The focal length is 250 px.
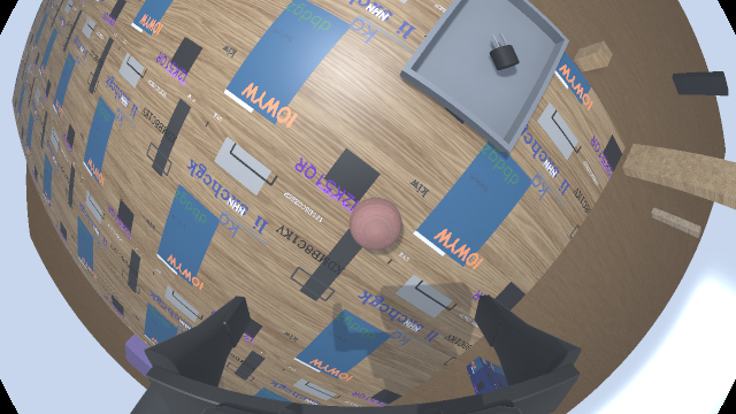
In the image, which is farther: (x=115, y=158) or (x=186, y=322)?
(x=186, y=322)

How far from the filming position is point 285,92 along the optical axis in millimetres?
262

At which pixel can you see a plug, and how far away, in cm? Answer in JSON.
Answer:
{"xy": [503, 54], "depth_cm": 21.9}

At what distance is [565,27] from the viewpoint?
3.060 ft

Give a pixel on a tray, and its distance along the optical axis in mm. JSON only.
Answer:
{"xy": [476, 69], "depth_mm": 248}

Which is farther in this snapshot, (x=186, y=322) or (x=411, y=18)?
(x=186, y=322)

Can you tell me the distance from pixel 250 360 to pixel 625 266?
8.783 feet

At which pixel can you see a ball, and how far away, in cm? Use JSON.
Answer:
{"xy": [375, 223], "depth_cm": 24.3}

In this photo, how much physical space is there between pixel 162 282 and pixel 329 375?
1.134ft

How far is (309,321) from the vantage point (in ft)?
1.121

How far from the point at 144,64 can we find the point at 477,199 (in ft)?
1.757

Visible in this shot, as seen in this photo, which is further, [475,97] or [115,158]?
[115,158]

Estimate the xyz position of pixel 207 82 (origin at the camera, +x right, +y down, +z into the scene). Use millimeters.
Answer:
(-209, -163, 255)

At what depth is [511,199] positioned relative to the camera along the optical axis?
0.953ft

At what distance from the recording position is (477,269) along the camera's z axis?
31.6 centimetres

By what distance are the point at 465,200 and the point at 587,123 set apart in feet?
0.776

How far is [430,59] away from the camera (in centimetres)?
24.7

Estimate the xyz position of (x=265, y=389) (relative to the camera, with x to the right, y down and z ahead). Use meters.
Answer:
(-0.214, 0.378, 0.399)

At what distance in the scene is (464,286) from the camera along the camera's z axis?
1.061 ft

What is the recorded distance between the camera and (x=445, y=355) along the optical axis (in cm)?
36.0
